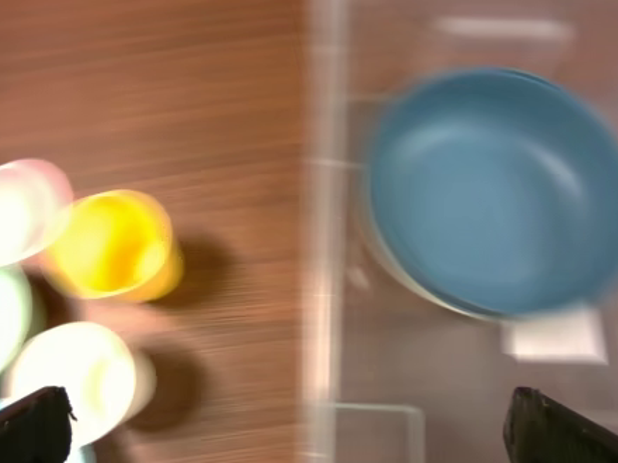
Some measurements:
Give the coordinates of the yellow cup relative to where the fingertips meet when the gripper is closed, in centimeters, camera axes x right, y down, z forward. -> (-14.4, -2.5, 27.2)
